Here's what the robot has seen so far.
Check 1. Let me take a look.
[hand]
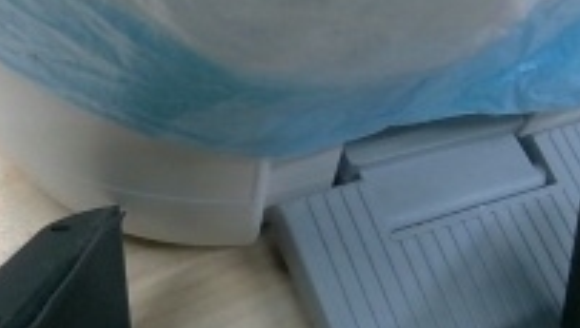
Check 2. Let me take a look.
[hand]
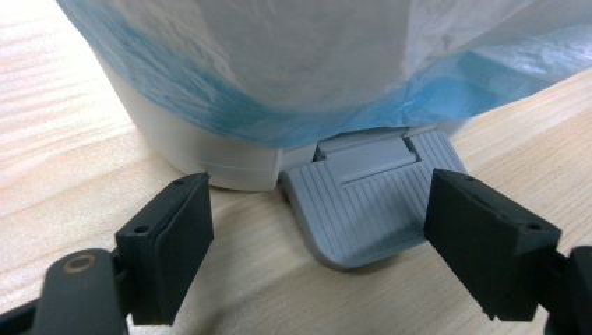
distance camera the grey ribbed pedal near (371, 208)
About 0.096m.
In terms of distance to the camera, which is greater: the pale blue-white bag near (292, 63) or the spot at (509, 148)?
It would be the spot at (509, 148).
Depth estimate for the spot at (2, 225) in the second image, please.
It's 0.101m away.
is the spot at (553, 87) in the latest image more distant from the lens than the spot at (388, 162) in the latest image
Yes.
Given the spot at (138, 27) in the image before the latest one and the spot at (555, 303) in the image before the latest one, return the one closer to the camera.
the spot at (138, 27) in the image before the latest one
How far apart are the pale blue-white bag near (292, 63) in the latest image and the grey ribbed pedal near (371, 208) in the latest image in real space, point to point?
About 0.056m, straight-line.
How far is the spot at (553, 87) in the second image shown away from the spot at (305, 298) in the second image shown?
About 0.203m.
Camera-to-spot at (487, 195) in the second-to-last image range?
About 0.116m from the camera.
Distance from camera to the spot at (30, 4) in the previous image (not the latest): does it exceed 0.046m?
Yes.
